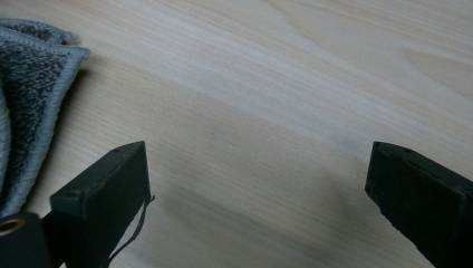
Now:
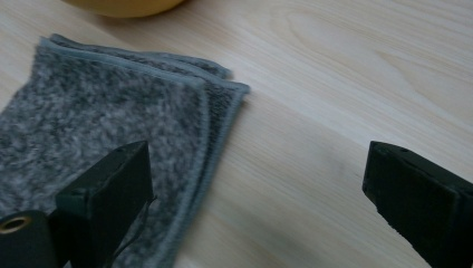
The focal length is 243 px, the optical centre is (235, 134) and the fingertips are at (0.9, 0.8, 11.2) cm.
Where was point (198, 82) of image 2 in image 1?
[9, 49]
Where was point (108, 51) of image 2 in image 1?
out of view
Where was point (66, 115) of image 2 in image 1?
out of view
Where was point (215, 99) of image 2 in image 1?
[37, 70]
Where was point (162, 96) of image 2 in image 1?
out of view
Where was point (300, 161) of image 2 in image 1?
[161, 136]
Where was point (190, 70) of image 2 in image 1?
[0, 35]
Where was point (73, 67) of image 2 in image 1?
out of view
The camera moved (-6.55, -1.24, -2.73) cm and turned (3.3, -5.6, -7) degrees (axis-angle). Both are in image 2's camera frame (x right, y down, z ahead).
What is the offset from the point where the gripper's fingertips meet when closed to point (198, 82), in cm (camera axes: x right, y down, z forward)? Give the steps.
Match in image 1: (9, 49)
Lens distortion: small
Without the rotation = (9, 49) rotated by (-3.3, 5.6, 7) degrees = (63, 47)
Shift in x = 63 − 198 = -135 px
Pixels from centre = 63 − 235 = -172 px
Depth = (focal length × move right − pixels from centre × move ahead) ÷ shift = (243 × (-6.55) − (-172) × (-2.73)) ÷ (-135) = (-1591.65 − 469.56) ÷ (-135) = -2061.21 ÷ (-135) = 15.3 cm
Right of the camera = (x − centre x) × depth ÷ focal length = (198 − 235) × 15.3 ÷ 243 = -2.3 cm
Down from the camera = (y − centre y) × depth ÷ focal length = (82 − 134) × 15.3 ÷ 243 = -3.3 cm
From the fingertips = (right, down, depth) − fingertips = (-2.3, -3.3, 15.3) − (0.9, 0.8, 11.2) = (-3.2, -4.1, 4.1) cm
If I closed now, would that point be between the fingertips? no
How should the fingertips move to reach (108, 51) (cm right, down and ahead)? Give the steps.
Match in image 1: out of view, so can't triangulate
Estimated depth ≈ 16.9 cm
Right of the camera = (x − centre x) × depth ÷ focal length = (108 − 235) × 16.9 ÷ 243 = -8.8 cm
Down from the camera = (y − centre y) × depth ÷ focal length = (51 − 134) × 16.9 ÷ 243 = -5.8 cm
From the fingertips = (right, down, depth) − fingertips = (-8.8, -5.8, 16.9) − (0.9, 0.8, 11.2) = (-9.7, -6.6, 5.7) cm
If I closed now, would that point be between the fingertips? no
